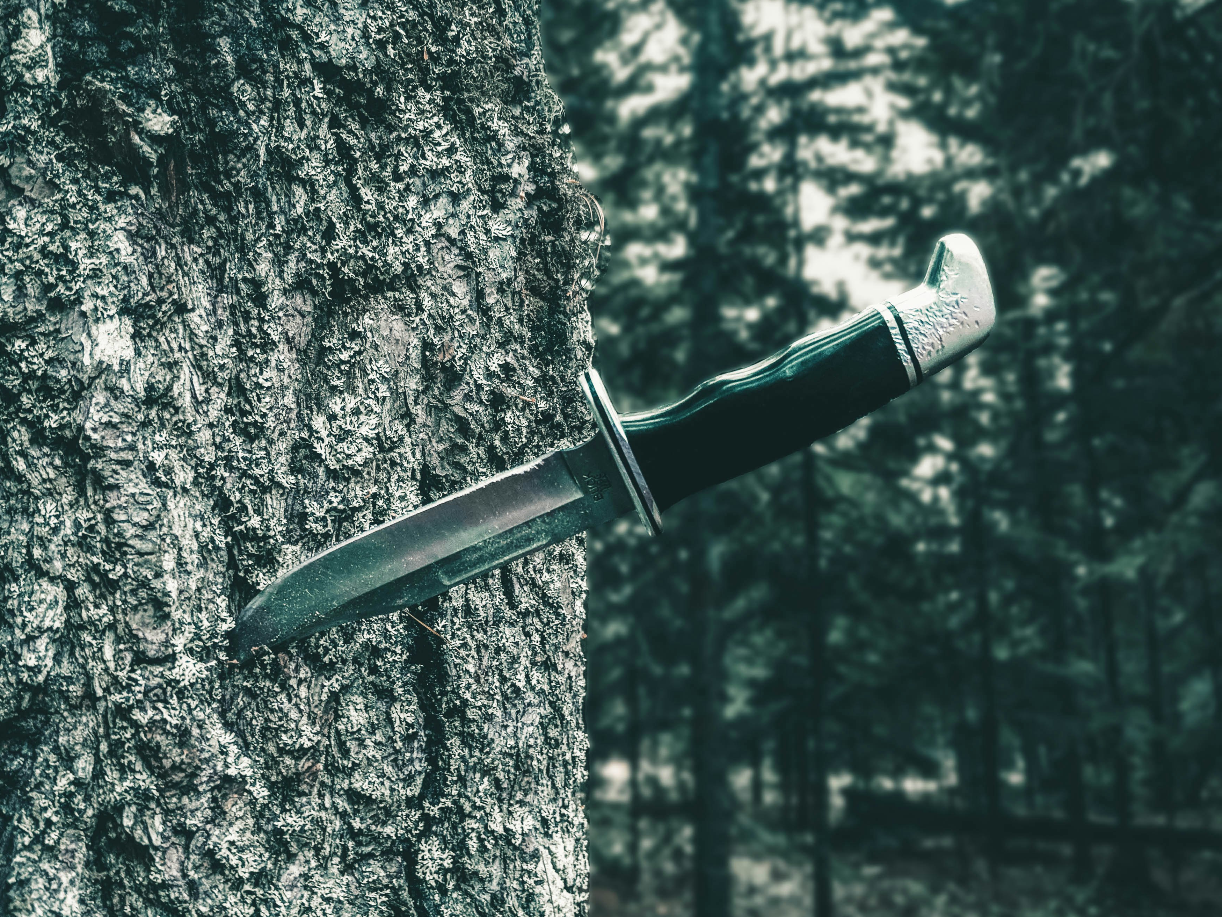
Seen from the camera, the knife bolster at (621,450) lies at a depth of 28 centimeters.
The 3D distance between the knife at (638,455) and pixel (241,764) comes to 15 centimeters.
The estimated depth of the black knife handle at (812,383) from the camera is 30 centimeters.
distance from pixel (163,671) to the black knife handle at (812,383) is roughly 21 centimeters
